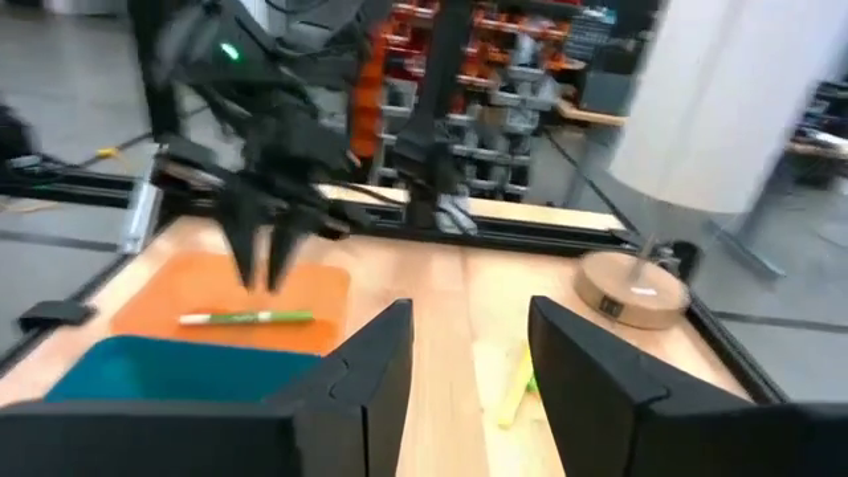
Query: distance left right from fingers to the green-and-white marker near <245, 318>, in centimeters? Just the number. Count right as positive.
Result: -20.0
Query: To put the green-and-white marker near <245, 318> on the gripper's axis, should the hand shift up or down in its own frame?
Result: down
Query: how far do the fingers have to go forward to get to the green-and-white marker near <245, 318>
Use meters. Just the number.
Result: 0.292
